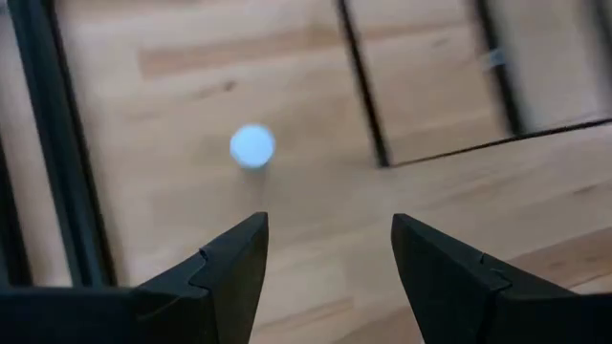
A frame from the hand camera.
Q: Seen from behind a backlit sign showing this photo, does the white-capped bottle near [252, 146] appear to the right or left of the black shelf leg near [363, 85]?
A: right
Q: In standard pixel coordinates, does the white-capped bottle near [252, 146] have a larger x-coordinate than the black shelf leg near [363, 85]?
A: no
